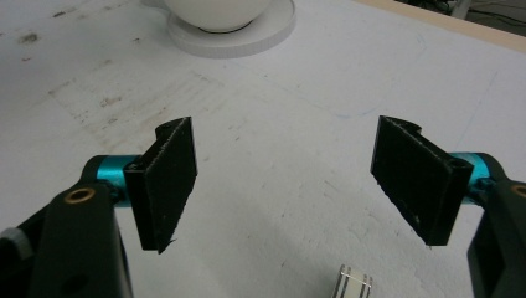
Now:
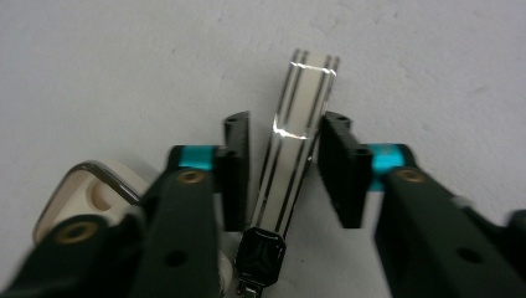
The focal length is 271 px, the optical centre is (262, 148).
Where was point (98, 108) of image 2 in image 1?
[191, 277]
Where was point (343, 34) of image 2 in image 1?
[372, 241]
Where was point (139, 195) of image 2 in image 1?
on the gripper
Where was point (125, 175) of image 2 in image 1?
out of view
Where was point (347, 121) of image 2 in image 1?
on the gripper
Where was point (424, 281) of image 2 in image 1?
on the gripper
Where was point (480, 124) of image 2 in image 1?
out of view
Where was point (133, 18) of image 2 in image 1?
[222, 205]
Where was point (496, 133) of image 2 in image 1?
out of view
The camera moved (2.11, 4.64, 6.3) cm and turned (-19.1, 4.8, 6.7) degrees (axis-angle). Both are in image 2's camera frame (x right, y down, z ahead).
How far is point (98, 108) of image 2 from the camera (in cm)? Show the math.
In image 1: (191, 277)
Lens distortion: small
With the camera's turn undone = (191, 277) rotated by (19.1, -4.8, -6.7) degrees = (184, 188)
Shift in x = 184 - 98 = 86 px
Pixels from centre = 184 - 262 = -78 px
Depth = (focal length × move right - pixels from centre × move ahead) / shift = (271 × 2.11 - (-78) × 6.3) / 86 = (571.81 - (-491.4)) / 86 = 1063.21 / 86 = 12.4 cm
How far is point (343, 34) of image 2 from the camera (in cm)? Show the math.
In image 1: (372, 241)
Lens distortion: small
With the camera's turn undone = (372, 241) rotated by (19.1, -4.8, -6.7) degrees = (346, 135)
Shift in y = 135 - 34 = 101 px
Pixels from centre = 135 - 148 = -13 px
Depth = (focal length × move down - pixels from centre × move ahead) / shift = (271 × 4.64 - (-13) × 6.3) / 101 = (1257.44 - (-81.9)) / 101 = 1339.34 / 101 = 13.3 cm
